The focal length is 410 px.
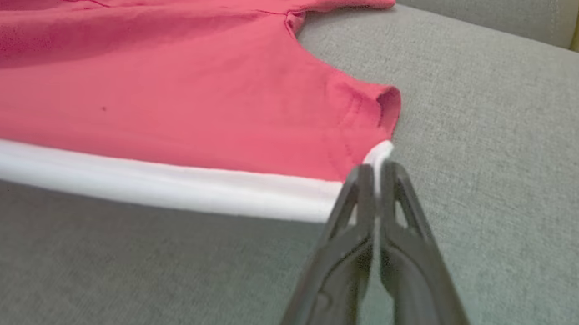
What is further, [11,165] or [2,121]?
[2,121]

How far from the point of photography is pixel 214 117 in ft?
0.67

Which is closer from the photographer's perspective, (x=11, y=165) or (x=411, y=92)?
(x=11, y=165)

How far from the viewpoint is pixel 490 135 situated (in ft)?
0.69

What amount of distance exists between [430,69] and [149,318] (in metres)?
0.20

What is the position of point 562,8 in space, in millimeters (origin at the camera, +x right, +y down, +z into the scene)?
(304, -173, 405)

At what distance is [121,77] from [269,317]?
14.3 centimetres

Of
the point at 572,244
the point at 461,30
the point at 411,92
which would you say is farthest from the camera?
the point at 461,30

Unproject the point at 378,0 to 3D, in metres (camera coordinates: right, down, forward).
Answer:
(0.065, -0.122, 0.296)

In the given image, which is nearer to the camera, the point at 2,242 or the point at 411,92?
the point at 2,242

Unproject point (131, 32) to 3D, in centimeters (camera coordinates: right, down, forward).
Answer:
(-8.6, -7.2, 24.4)

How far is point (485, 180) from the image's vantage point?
192 mm

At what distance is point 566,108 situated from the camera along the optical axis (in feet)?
0.74

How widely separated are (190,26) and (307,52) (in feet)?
0.23

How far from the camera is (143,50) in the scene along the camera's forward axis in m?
0.24

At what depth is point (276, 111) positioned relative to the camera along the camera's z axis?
0.683ft

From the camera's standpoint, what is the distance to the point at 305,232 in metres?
0.18

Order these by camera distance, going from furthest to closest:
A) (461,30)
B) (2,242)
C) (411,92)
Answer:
(461,30), (411,92), (2,242)

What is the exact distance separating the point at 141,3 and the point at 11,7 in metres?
0.07

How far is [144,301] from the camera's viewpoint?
0.17 meters

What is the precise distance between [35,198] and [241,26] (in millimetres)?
137

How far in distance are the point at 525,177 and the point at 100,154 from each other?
198mm

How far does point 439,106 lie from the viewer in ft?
0.74
